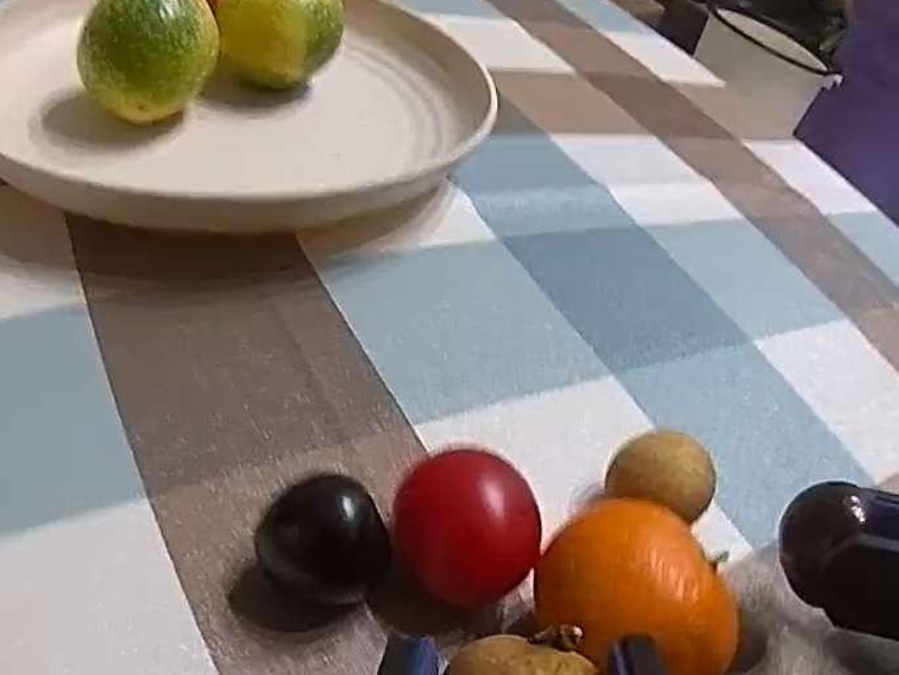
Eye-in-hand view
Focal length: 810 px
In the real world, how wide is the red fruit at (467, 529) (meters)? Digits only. 0.028
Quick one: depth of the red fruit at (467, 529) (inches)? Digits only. 5.8
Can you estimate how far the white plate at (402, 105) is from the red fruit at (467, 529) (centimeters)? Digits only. 20.9
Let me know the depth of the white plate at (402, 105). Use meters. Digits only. 0.290
